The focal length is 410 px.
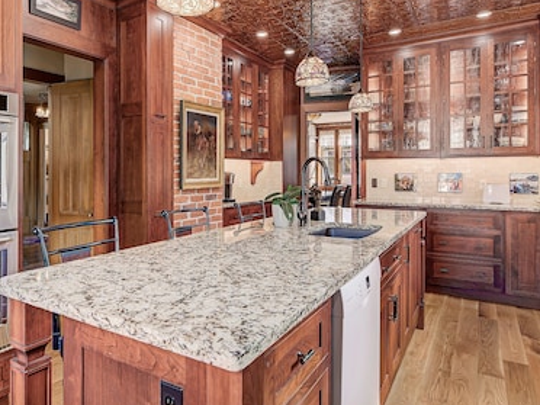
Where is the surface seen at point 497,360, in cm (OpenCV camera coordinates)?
(151, 106, 290)

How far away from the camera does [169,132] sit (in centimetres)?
365

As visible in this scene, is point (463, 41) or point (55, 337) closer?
point (55, 337)

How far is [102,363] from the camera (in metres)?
1.04

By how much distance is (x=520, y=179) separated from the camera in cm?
456

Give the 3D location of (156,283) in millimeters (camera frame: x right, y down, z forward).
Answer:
(-338, 239, 1192)

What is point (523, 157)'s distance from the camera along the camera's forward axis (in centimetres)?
451

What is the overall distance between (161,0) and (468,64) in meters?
3.95

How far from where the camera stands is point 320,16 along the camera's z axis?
4158 millimetres

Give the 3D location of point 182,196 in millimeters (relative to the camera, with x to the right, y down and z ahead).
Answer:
(-846, -55, 3868)

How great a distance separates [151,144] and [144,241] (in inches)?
32.9

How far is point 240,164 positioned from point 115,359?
14.8ft

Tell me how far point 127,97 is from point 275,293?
9.72ft

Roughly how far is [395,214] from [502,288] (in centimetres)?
175

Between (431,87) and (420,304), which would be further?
(431,87)

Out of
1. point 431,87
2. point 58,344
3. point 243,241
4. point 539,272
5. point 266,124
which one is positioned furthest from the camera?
point 266,124

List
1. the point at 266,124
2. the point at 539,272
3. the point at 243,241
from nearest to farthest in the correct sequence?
the point at 243,241 → the point at 539,272 → the point at 266,124

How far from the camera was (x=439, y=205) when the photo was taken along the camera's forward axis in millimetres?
4317

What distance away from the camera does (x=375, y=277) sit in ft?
5.64

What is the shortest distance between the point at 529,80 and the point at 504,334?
101 inches

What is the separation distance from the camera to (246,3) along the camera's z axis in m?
3.78

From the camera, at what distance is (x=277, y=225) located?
7.95ft
